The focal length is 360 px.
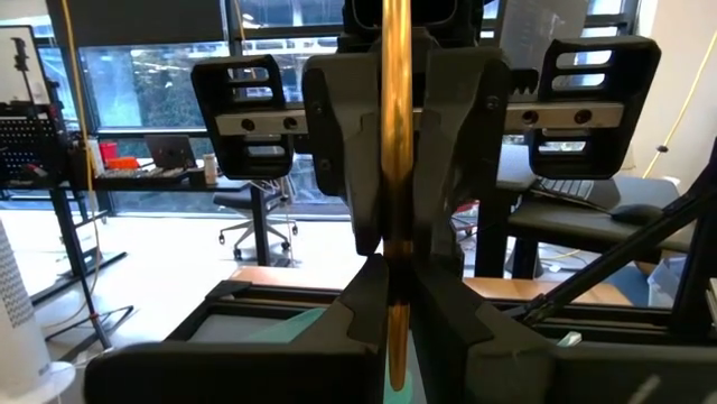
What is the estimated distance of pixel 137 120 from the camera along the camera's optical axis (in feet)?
10.961

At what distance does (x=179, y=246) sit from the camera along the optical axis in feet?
9.563

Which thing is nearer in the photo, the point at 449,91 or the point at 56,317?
the point at 449,91

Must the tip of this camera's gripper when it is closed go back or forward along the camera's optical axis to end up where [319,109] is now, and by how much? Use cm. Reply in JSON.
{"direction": "forward", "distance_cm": 2.8}

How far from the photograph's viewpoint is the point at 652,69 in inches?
5.41

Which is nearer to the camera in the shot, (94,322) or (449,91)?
(449,91)

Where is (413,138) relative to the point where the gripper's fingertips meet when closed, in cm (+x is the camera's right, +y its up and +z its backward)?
(0.6, 4.0, -0.1)

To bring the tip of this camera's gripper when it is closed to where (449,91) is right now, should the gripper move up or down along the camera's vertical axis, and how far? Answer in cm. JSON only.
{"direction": "up", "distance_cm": 5.7}

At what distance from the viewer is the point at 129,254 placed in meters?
2.795

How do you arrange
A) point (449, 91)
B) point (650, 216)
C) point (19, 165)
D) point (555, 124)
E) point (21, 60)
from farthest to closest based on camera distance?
1. point (19, 165)
2. point (21, 60)
3. point (650, 216)
4. point (555, 124)
5. point (449, 91)

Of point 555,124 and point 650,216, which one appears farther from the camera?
point 650,216

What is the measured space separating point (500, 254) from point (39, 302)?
2.624 meters

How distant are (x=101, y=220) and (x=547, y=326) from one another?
3991mm

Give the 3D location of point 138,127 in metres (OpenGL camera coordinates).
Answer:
(-2.087, 0.730, -3.357)

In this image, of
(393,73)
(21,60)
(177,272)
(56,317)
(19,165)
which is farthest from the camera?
(177,272)

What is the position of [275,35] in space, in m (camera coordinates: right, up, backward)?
(-0.744, 1.457, -3.090)

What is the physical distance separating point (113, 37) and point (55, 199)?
1656 mm

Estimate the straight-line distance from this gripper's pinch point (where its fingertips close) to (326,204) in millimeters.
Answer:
3290

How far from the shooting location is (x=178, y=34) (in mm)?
3019

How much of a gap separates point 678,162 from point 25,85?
3883mm

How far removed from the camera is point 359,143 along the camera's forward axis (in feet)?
0.380

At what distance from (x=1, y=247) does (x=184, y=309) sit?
92.2 centimetres

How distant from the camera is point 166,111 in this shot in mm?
3306

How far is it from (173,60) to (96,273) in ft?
6.224

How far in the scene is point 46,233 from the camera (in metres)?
3.063

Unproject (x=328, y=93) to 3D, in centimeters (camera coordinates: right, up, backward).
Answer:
(-1.2, 4.1, -13.3)

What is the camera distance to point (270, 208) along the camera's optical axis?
2.344m
